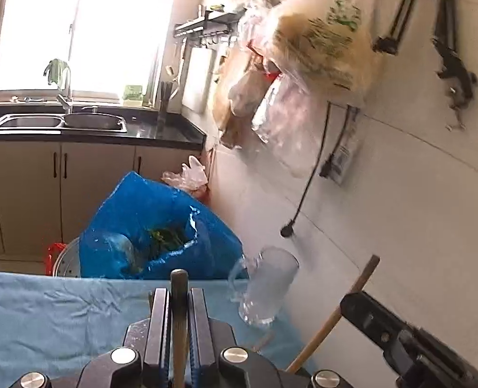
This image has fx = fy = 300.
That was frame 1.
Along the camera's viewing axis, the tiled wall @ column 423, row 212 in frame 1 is 47.0 cm out.
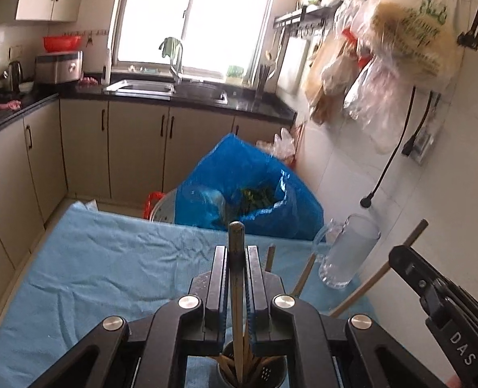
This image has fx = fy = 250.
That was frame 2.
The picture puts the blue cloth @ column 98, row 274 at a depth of 37.6 cm.
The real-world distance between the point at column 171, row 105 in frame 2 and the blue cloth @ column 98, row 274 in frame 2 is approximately 108.0 cm.
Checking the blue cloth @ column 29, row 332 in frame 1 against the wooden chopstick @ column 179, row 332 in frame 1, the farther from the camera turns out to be the blue cloth.
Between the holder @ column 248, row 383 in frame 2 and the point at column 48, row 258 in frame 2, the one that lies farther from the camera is the point at column 48, row 258 in frame 2.
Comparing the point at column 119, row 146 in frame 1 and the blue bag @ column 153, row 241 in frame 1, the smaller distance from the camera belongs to the blue bag @ column 153, row 241 in frame 1.
